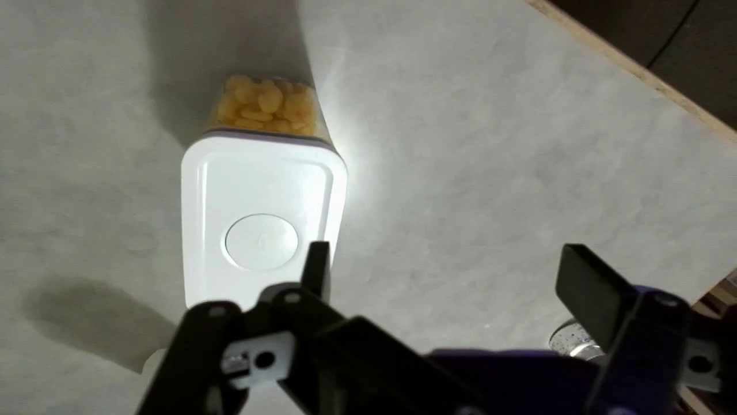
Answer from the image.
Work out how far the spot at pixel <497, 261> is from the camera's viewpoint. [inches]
23.1 inches
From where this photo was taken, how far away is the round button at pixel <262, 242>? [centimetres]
29.5 centimetres
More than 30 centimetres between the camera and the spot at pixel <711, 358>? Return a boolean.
false
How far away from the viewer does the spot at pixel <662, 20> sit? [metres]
0.448 metres
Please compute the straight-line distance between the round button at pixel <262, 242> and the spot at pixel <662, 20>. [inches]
18.5 inches
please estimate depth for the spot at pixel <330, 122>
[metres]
0.431 metres
